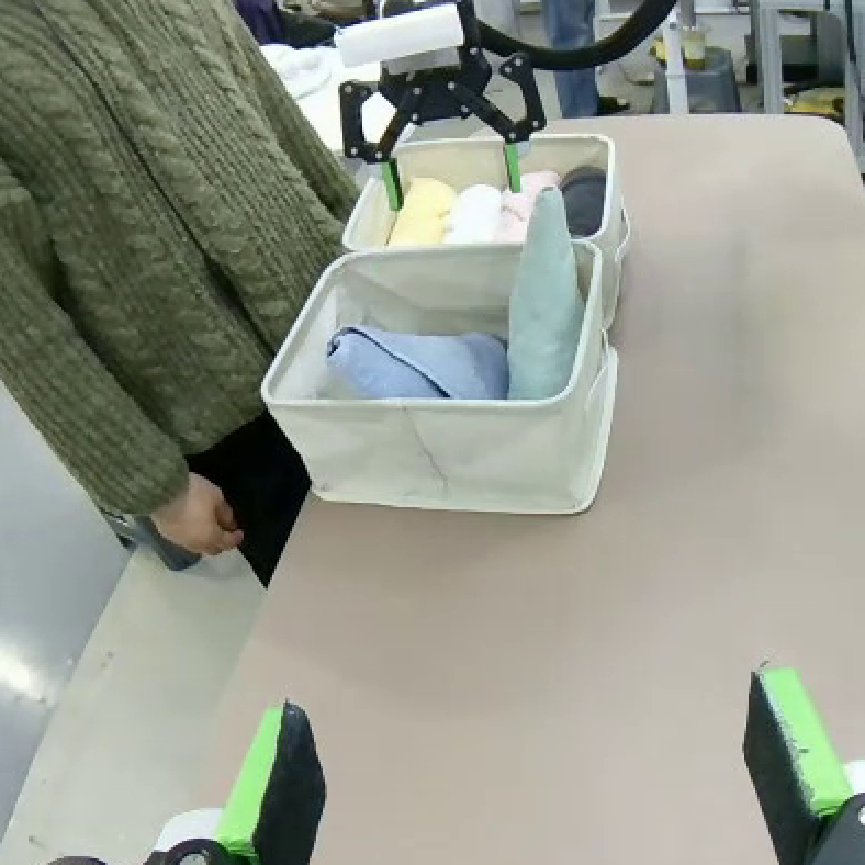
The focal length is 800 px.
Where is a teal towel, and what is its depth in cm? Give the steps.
Location: (545, 306)
Edges: (513, 293), (578, 296)
Span in the image = sqrt((578 - 513)**2 + (296 - 293)**2) = 65 px
Actual span ~ 5.8 cm
Distance = focal length * actual span / span in the image = 800 * 5.8 / 65 = 71.4 cm
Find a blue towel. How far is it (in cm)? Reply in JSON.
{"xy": [385, 363], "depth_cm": 64.3}
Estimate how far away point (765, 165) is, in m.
0.978
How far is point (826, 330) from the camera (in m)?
0.764
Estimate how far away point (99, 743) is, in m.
1.679
